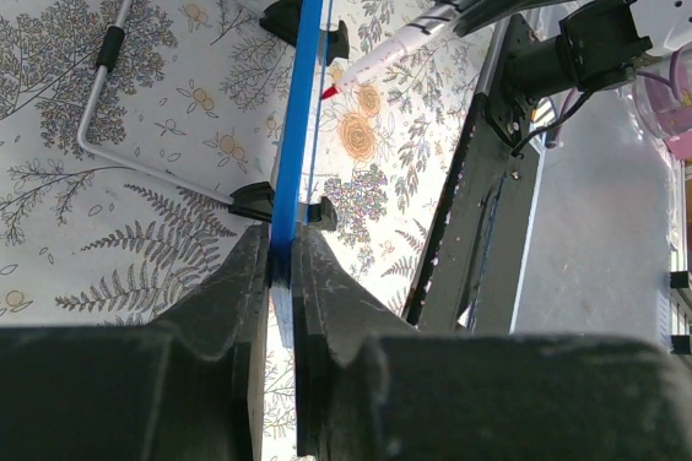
fingers to the marker at (398, 47) forward along the gripper's axis - 8 cm
the marker at (398, 47) left/right from fingers - right: 4 cm
